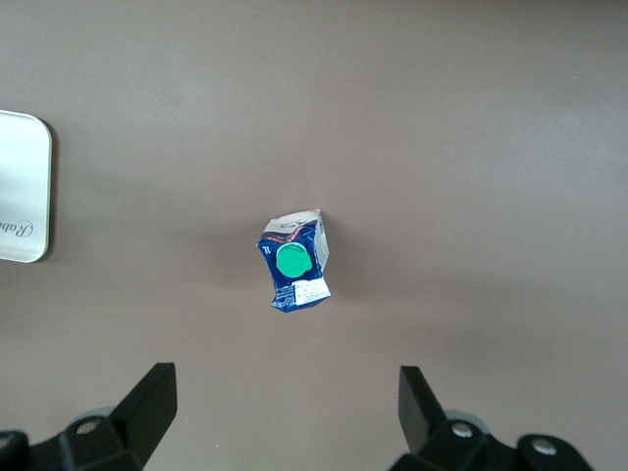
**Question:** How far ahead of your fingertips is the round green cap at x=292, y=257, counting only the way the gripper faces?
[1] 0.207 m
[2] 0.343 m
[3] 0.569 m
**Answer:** [1]

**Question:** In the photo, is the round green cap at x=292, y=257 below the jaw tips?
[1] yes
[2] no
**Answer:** [2]

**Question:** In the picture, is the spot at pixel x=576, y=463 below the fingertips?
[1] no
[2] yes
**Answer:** [2]

